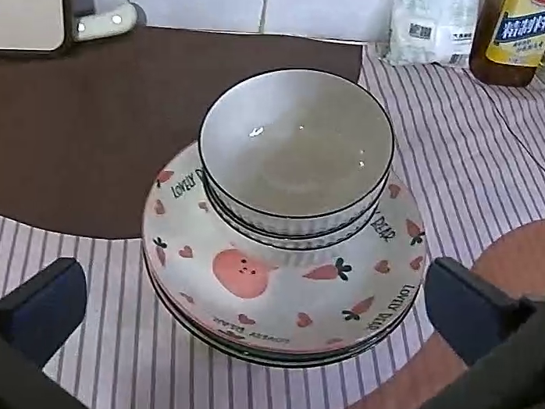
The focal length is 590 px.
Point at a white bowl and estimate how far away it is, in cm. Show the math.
Position in the image: (297, 149)
Endpoints: (200, 152), (393, 152)
Size in pixels = 393 - 200 = 193 px
Physical size: about 11.4 cm
Depth = focal length * physical size / size in pixels = 590 * 11.4 / 193 = 34.8 cm
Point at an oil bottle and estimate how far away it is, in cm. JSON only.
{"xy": [518, 19], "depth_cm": 55.9}
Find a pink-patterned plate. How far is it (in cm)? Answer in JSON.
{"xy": [310, 304], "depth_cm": 38.1}
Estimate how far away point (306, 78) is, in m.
0.373
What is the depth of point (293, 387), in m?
0.343
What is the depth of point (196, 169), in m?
0.425
